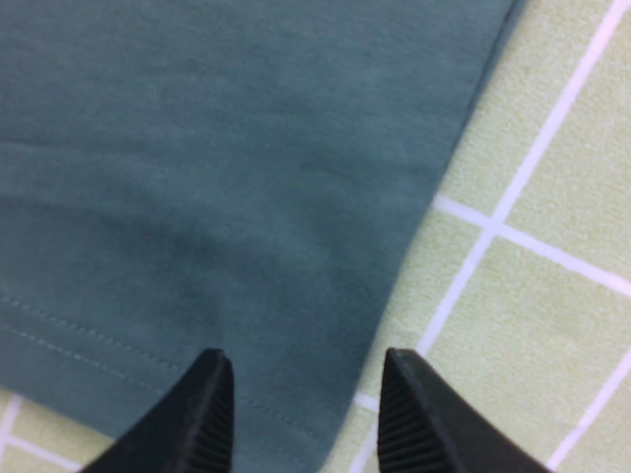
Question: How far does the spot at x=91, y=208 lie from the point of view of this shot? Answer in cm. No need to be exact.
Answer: 12 cm

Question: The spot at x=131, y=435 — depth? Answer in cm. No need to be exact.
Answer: 8 cm

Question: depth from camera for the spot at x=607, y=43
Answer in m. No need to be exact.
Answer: 0.11 m

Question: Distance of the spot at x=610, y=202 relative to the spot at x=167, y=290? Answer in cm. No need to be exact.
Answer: 9 cm

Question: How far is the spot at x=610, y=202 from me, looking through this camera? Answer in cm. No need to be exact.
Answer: 12 cm

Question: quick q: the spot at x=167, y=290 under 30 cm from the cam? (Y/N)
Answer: Y

